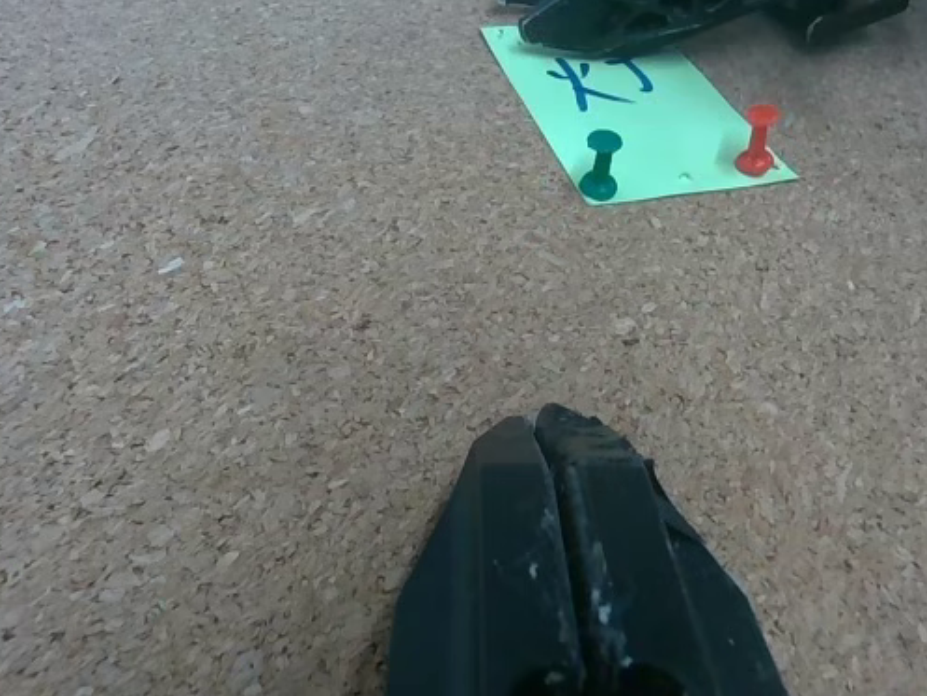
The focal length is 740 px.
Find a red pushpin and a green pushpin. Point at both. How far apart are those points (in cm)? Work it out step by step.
Red pushpin: pixel (754, 159), depth ≈ 15.6 cm
Green pushpin: pixel (597, 185), depth ≈ 14.7 cm
Gap in the image plane ≈ 3.6 cm
Depth gap = 15.6 - 14.7 = 0.9 cm
Total distance = √(gap in the image plane² + depth gap²) = √(3.6² + 0.9²) = 3.7 cm
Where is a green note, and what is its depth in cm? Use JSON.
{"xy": [685, 139], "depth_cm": 16.3}
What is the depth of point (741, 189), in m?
0.154
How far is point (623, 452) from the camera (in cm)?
8.6
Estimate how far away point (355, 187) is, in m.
0.142
